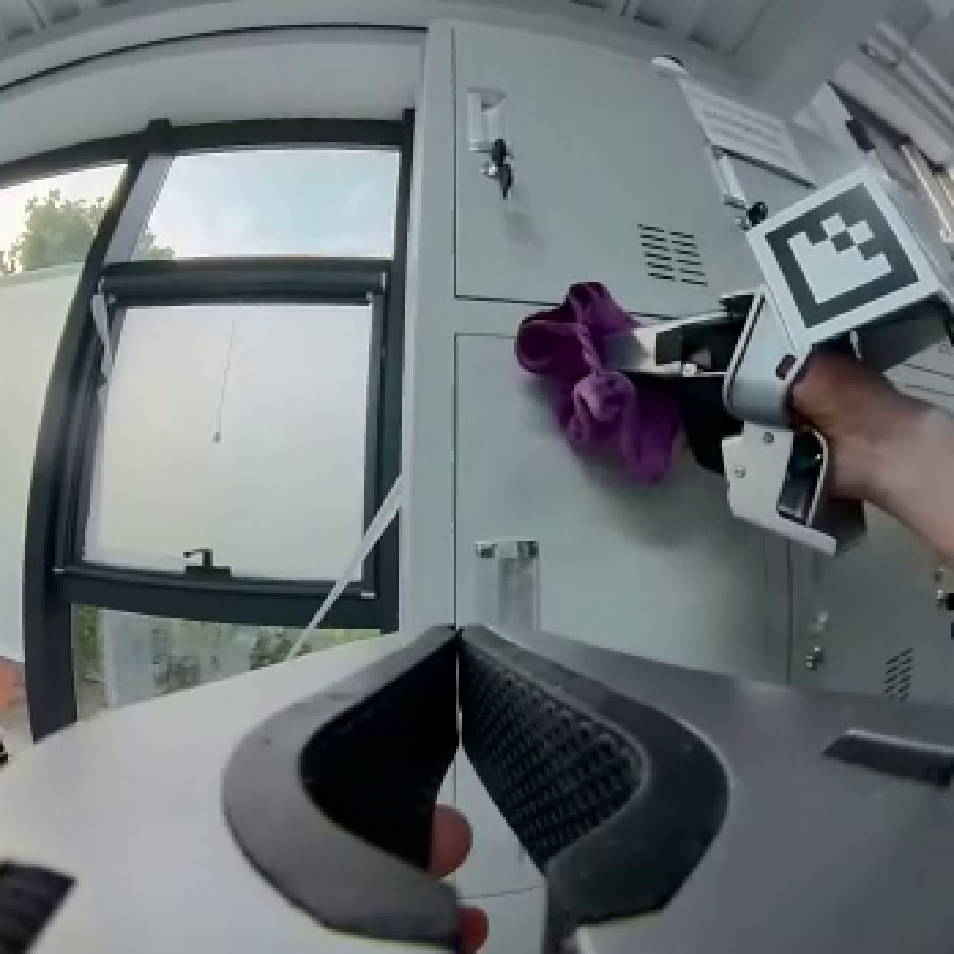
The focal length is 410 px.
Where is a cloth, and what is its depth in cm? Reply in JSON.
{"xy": [619, 416], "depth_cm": 23.1}
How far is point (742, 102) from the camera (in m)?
0.456
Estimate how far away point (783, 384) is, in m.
0.143
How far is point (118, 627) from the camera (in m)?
0.952
